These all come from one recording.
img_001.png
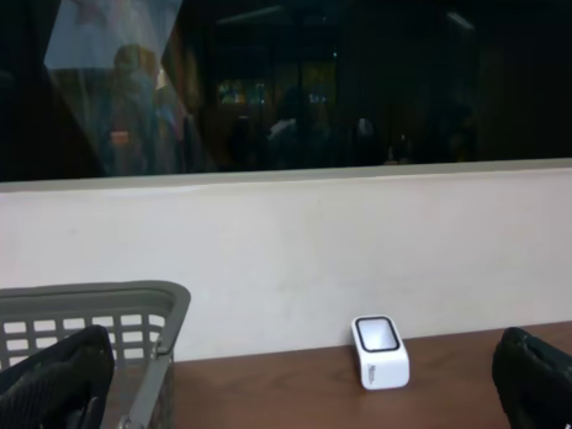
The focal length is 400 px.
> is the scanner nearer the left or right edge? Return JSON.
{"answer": "right"}
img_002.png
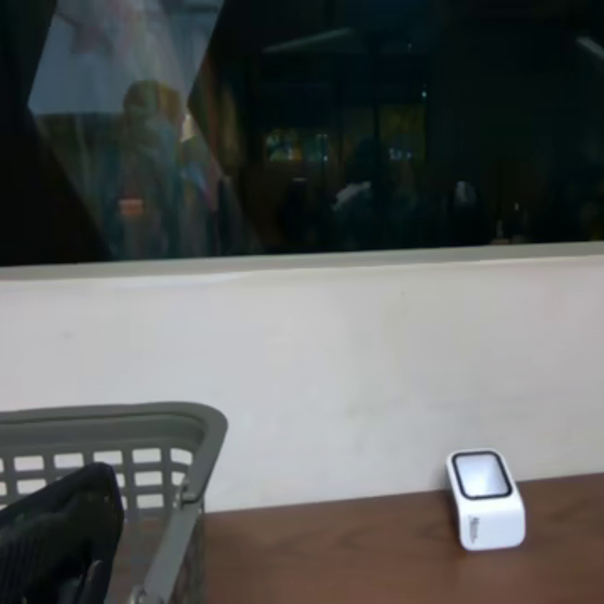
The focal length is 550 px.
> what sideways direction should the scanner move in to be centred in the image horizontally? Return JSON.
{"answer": "left"}
